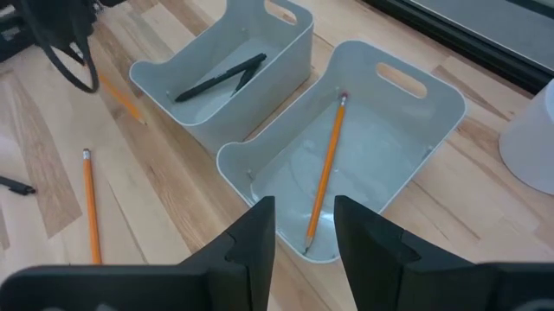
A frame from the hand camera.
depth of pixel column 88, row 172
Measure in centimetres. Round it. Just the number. 36
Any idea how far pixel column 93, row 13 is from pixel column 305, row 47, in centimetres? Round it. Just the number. 25
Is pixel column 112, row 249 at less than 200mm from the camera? No.
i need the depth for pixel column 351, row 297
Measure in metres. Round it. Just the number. 0.25
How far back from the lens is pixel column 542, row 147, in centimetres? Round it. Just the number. 24
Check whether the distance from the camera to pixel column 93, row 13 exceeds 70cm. No.
